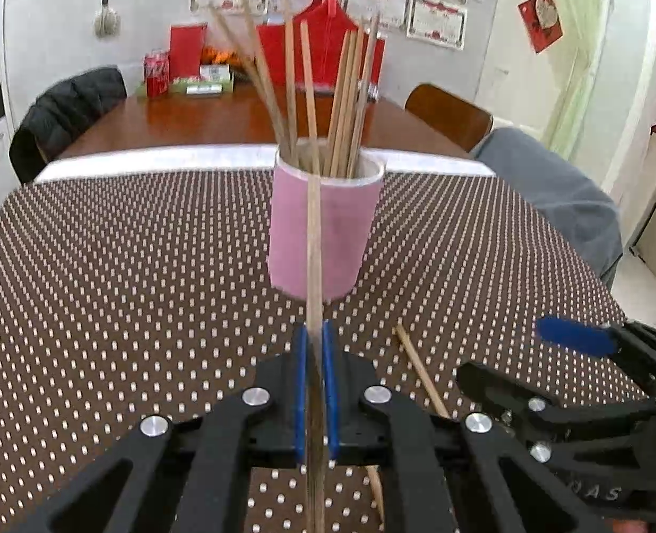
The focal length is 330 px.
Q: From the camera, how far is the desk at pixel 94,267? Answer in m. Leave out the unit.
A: 0.25
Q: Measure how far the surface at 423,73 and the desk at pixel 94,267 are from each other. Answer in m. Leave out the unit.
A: 1.37
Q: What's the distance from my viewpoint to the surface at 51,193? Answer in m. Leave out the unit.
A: 0.31
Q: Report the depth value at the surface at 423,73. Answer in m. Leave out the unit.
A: 1.16
